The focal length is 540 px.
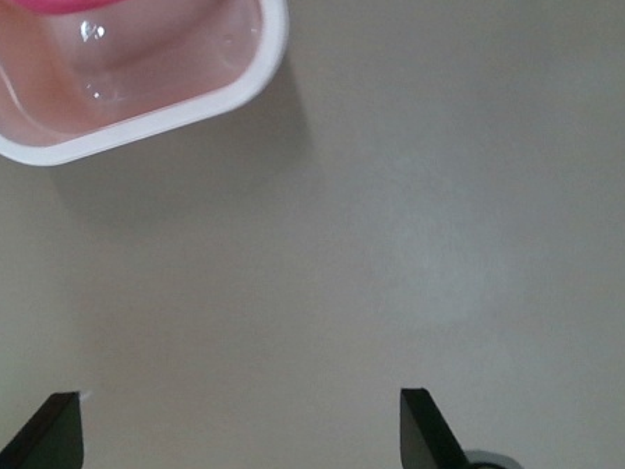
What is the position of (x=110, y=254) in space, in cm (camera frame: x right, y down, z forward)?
(-20.0, 2.0, 52.6)

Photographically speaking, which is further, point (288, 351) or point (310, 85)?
point (288, 351)

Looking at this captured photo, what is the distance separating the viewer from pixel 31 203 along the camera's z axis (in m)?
0.515

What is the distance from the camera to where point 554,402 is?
21.58 inches

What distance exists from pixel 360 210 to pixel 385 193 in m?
0.028

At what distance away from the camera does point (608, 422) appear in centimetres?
55.1

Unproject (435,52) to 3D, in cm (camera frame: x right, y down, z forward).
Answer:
(10.7, -15.9, 46.9)

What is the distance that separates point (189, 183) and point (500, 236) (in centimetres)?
29.3

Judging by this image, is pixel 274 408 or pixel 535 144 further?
pixel 274 408

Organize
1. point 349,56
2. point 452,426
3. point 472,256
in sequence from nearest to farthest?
point 349,56, point 472,256, point 452,426

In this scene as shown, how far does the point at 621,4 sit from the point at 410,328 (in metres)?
0.337

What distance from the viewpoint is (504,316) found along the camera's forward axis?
52.8 centimetres

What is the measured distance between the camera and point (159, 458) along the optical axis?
58.2 cm

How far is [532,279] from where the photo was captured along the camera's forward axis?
518 mm

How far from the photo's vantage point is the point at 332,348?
21.36 inches

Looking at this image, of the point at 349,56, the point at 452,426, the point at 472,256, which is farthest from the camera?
the point at 452,426

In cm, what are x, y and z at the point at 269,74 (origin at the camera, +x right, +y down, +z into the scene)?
(-2.8, -10.3, 34.2)

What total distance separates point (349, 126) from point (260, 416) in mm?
308

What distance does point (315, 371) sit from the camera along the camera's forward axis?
55.0 cm

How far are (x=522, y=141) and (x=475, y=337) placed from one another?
7.45 inches

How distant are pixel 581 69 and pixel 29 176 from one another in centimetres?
51.6

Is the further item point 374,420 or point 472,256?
point 374,420

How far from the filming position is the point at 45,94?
1.442 feet
